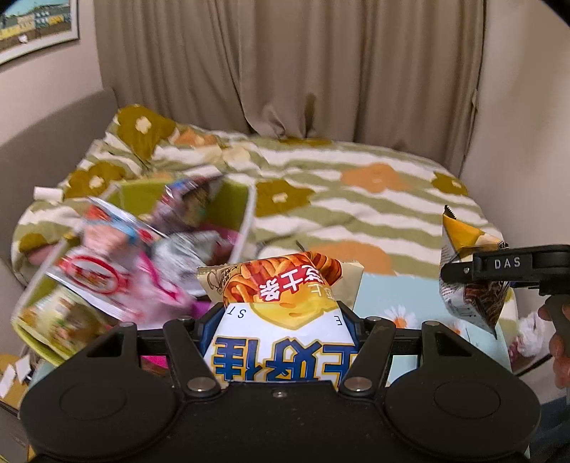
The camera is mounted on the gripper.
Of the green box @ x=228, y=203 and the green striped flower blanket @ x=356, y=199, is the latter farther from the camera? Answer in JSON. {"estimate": true}
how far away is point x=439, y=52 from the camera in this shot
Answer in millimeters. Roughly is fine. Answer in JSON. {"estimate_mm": 841}
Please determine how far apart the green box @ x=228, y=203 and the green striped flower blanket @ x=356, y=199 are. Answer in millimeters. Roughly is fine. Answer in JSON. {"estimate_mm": 583}
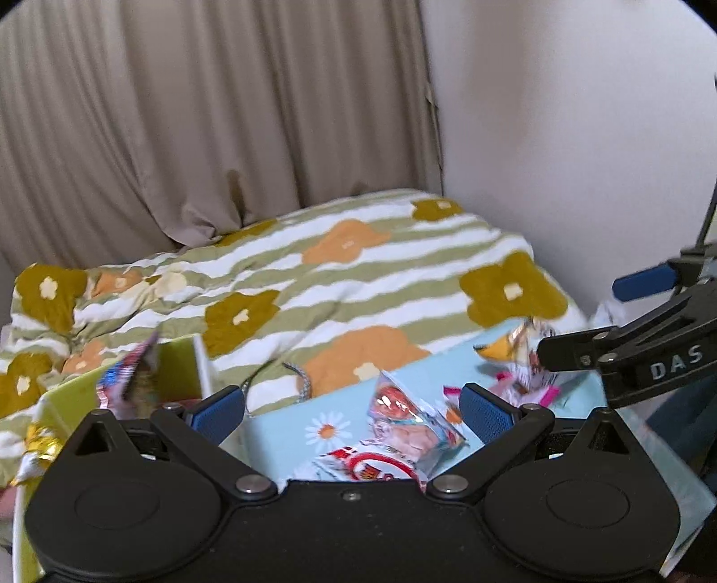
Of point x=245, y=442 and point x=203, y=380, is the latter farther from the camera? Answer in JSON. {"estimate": false}
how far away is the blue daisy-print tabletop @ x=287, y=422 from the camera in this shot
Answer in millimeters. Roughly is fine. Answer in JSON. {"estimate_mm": 367}
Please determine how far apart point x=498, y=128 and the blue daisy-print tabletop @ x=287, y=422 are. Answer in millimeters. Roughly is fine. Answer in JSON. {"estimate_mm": 1100}
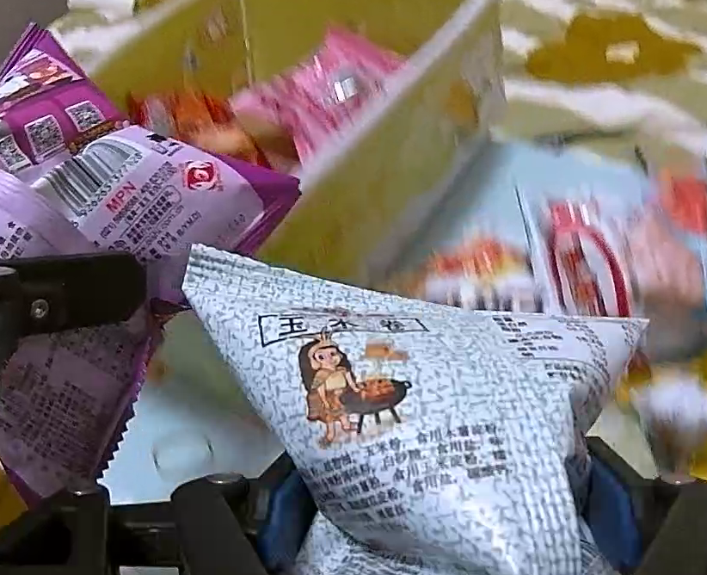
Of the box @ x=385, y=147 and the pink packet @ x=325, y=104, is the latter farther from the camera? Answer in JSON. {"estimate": true}
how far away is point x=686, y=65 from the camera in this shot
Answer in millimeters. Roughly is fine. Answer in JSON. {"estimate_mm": 745}
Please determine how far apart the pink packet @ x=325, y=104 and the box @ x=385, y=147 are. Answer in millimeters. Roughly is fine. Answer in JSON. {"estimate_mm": 120}
